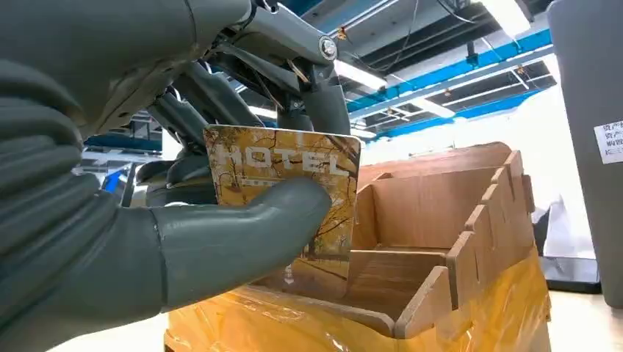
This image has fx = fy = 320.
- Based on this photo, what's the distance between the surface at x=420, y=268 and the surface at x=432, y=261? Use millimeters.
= 6
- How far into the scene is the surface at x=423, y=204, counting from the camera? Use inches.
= 8.4
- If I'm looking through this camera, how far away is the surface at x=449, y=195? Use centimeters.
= 19.9
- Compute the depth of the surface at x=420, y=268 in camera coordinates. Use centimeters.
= 11.8
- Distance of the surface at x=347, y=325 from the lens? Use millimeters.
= 99
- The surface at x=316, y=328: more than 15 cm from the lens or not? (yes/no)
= no
